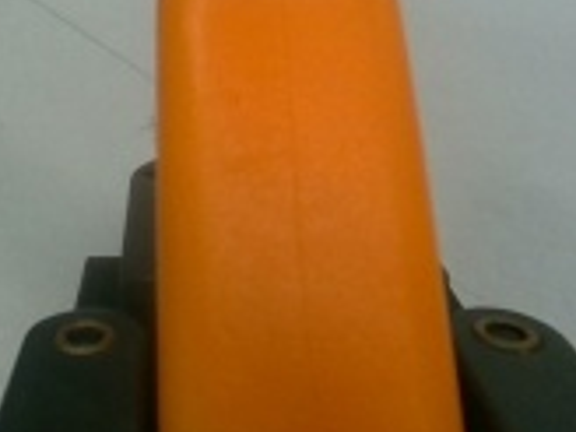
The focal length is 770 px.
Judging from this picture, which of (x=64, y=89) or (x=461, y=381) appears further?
(x=64, y=89)

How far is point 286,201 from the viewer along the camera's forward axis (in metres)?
0.073

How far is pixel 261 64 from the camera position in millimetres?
77

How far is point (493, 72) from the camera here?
22.2 cm

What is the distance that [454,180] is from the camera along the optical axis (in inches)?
8.12

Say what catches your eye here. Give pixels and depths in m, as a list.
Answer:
- orange handle [289, 187]: 0.074 m

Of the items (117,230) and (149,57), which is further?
(149,57)

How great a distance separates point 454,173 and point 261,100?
139 millimetres

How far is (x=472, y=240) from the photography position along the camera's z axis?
0.647 feet

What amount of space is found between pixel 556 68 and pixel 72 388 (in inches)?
7.35

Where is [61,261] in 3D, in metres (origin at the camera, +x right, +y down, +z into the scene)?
(-0.062, 0.013, 0.204)

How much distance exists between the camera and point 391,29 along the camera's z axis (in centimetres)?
8.2

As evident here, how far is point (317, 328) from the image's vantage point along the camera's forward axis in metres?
0.070

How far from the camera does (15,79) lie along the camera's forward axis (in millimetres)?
239

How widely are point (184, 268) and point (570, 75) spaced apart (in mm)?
175

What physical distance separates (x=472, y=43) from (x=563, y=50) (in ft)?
0.080

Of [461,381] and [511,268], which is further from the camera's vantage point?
[511,268]

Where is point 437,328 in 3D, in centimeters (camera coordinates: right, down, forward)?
(1.3, 1.0, 7.3)
